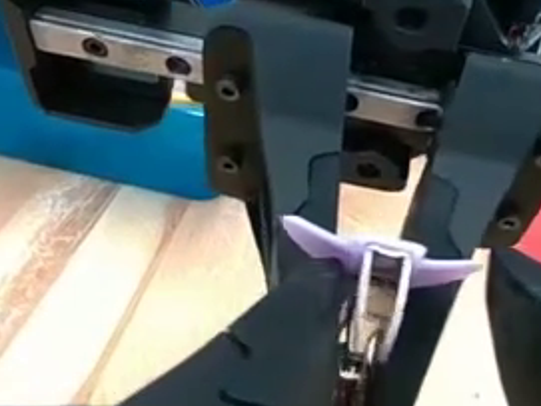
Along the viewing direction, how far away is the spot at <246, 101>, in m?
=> Approx. 0.139 m
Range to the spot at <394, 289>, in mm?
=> Approx. 104 mm
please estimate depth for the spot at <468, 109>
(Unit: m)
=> Approx. 0.127 m
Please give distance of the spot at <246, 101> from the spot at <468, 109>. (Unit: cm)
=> Approx. 4.7 cm
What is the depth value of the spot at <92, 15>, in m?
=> Approx. 0.154 m
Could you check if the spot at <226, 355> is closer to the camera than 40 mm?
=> No
